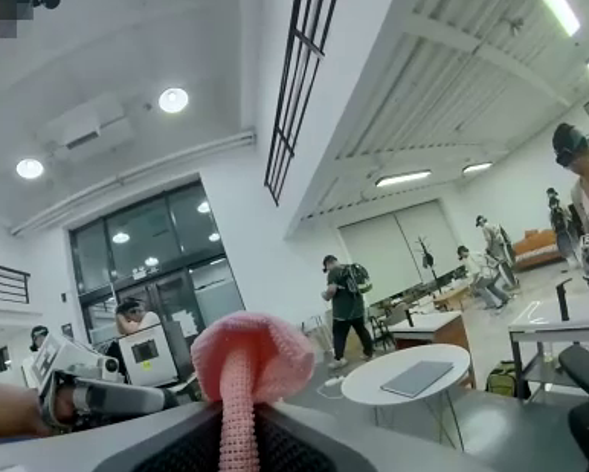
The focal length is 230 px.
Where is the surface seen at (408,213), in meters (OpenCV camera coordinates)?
(3.086, -0.678, 6.363)

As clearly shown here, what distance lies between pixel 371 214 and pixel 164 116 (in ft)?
17.340

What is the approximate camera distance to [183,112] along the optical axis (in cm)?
461.4

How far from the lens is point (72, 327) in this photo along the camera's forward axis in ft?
10.655

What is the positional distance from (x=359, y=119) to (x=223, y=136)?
397.1 cm

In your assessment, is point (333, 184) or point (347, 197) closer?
point (333, 184)

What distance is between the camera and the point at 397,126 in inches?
124.53

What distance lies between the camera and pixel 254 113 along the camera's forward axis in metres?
5.058

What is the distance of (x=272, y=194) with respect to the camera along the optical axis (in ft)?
17.508

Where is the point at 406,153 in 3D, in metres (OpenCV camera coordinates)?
(1.972, -1.458, 4.059)

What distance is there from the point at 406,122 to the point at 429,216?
412.6 cm

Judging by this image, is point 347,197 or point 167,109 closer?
point 167,109

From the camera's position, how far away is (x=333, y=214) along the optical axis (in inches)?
220.15

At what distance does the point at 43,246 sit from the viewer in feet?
12.047

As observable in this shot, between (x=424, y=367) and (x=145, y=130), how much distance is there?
5946mm

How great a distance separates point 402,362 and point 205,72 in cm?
553.3

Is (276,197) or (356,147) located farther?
(276,197)

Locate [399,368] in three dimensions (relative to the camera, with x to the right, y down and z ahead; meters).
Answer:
(0.471, 0.532, 0.875)

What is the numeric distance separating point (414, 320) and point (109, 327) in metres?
5.655

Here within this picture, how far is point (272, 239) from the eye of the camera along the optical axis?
501.4 centimetres

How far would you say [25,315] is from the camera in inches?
103.65
